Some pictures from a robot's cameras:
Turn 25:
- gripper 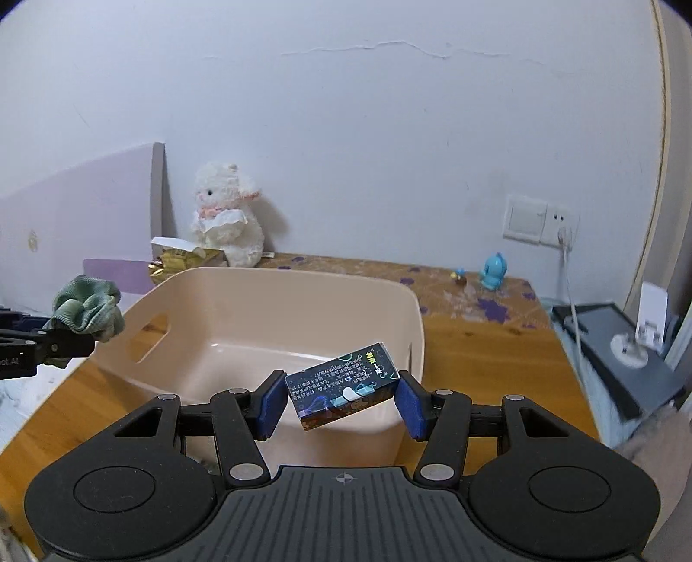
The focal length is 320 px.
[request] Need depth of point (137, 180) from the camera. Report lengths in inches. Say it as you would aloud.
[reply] Twenty-five inches
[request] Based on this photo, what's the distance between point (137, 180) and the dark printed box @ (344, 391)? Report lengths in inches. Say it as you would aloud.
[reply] Thirty-one inches
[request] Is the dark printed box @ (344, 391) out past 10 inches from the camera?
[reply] Nope
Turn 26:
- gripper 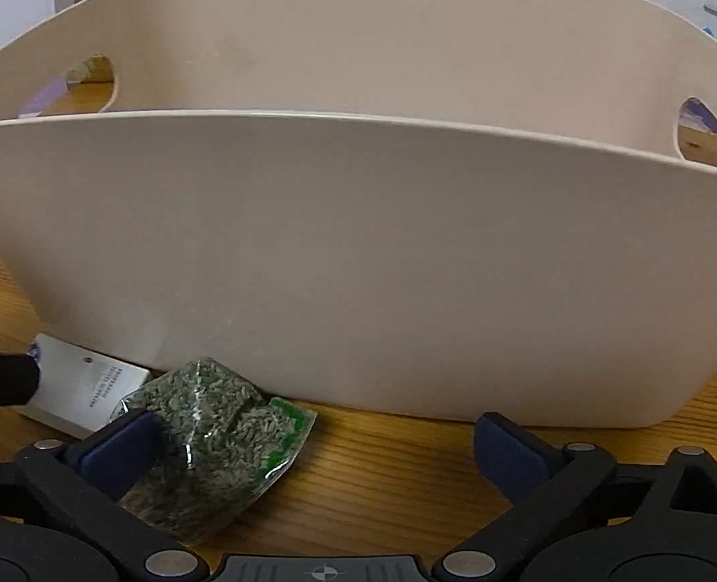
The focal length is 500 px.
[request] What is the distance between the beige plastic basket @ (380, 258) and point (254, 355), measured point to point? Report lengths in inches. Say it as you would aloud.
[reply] Two inches
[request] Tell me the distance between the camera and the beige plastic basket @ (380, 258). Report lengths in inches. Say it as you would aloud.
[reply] Four inches
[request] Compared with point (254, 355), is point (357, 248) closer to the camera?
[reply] Yep
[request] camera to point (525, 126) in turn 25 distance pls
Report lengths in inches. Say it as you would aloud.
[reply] Nineteen inches
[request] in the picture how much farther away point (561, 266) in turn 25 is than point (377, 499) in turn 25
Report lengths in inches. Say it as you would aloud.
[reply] Twenty-two inches
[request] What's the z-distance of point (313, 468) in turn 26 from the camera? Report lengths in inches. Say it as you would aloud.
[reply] Six inches
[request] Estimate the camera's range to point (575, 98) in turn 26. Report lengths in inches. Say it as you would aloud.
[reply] Ten inches
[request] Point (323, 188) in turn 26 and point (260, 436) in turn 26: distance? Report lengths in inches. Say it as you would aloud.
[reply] Three inches
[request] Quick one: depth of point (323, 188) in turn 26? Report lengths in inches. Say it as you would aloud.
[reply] Four inches
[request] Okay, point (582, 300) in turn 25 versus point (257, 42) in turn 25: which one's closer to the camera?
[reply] Point (257, 42) in turn 25
